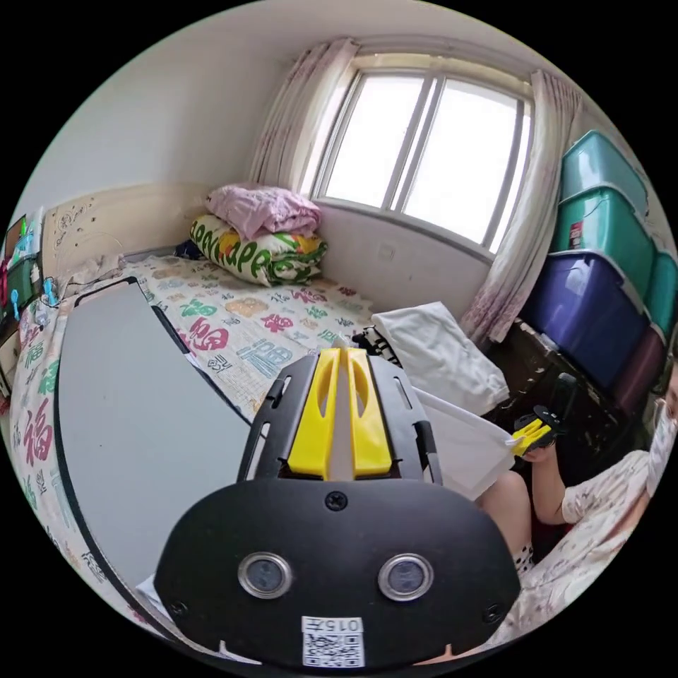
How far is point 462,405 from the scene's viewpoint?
60.7 cm

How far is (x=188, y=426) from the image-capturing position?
458mm

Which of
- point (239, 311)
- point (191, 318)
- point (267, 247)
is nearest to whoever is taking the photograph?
point (191, 318)

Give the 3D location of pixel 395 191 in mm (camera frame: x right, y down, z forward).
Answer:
(547, -1553, 1581)

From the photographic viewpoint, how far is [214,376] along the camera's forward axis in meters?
0.655

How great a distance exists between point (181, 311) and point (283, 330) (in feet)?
2.027

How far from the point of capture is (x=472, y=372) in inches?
26.22

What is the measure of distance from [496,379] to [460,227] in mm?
1529

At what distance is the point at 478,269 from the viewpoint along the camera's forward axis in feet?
4.154

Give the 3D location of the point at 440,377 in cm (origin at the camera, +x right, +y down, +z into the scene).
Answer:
(35.4, 10.9, 65.4)

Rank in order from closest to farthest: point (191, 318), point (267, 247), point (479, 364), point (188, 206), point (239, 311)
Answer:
point (479, 364)
point (191, 318)
point (239, 311)
point (267, 247)
point (188, 206)

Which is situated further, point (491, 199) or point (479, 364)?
point (491, 199)

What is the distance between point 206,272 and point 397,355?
5.623ft

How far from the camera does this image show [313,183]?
6.124ft

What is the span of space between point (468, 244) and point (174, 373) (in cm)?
205.9

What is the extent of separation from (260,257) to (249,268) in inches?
4.83

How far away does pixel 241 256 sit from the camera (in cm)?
133.5

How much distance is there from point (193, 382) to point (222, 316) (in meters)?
0.528

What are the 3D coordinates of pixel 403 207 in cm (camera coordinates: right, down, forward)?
(61.4, -136.8, 161.4)

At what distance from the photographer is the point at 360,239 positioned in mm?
1679

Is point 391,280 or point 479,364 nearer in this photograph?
point 479,364

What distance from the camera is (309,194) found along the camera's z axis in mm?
1909
